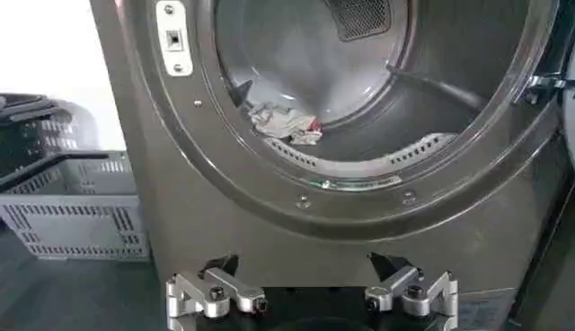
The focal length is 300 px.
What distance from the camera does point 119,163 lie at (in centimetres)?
6.3

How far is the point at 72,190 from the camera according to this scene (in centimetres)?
6.3

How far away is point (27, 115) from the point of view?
5.9cm

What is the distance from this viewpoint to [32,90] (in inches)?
2.70
